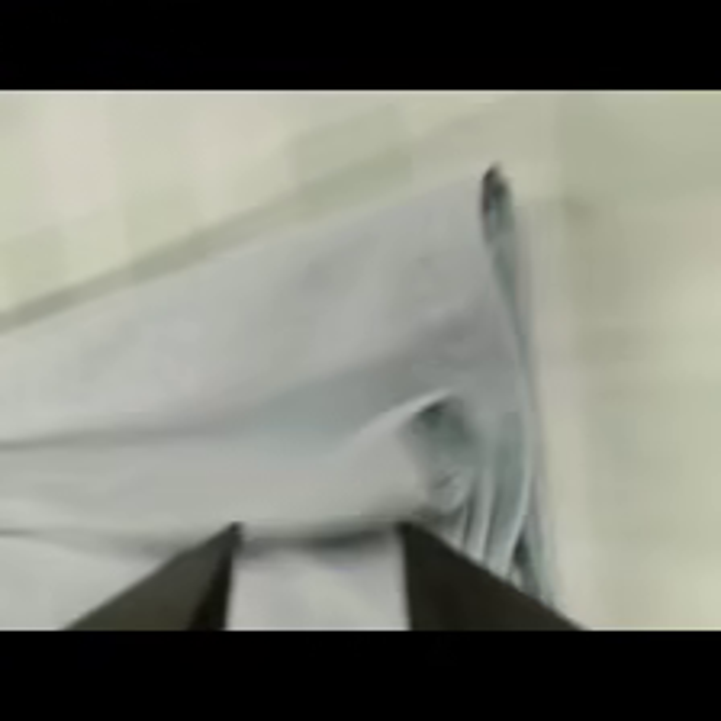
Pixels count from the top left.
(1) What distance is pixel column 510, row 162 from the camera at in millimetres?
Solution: 195 millimeters
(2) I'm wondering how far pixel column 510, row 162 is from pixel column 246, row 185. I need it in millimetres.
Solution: 93 millimeters
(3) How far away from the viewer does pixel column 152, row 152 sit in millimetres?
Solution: 272 millimeters
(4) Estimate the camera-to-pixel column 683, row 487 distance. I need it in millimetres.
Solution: 191 millimeters
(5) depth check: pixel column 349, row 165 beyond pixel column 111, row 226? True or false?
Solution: False
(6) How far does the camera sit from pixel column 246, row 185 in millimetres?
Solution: 250 millimeters
